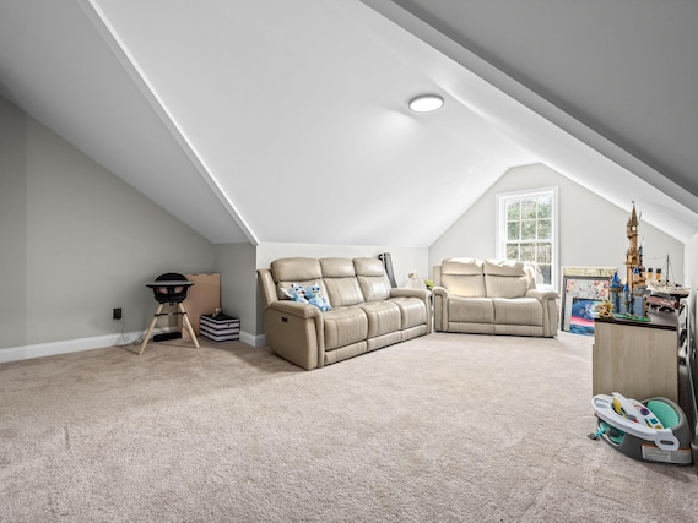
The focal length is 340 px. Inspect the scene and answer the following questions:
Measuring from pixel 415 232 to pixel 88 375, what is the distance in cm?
460

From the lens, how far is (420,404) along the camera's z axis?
2402 mm

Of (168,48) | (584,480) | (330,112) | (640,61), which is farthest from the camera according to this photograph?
(330,112)

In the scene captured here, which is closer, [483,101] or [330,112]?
[483,101]

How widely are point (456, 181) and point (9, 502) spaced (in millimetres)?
5148

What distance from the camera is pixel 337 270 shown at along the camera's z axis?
444 cm

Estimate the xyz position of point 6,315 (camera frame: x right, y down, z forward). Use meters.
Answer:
(-3.27, 0.52, 3.36)

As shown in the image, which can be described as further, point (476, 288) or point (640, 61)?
point (476, 288)

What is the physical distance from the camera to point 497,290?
4855 millimetres

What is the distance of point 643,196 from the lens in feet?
7.19

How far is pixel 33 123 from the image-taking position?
3.50m

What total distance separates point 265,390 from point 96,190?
3006 mm

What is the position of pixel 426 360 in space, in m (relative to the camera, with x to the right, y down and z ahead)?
(0.78, 1.00, 3.41)

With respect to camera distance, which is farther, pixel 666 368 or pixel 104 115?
pixel 104 115

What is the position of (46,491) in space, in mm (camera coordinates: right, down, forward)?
(-1344, 1025, 1559)

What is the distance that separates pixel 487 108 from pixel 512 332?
3.20 m

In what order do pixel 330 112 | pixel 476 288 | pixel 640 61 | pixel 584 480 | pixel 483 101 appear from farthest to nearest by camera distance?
pixel 476 288, pixel 330 112, pixel 483 101, pixel 584 480, pixel 640 61

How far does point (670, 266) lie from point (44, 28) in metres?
6.64

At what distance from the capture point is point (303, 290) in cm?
381

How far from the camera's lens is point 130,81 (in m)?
2.48

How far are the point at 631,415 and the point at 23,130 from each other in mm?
5451

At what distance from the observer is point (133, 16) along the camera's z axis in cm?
206

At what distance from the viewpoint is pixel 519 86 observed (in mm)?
1221
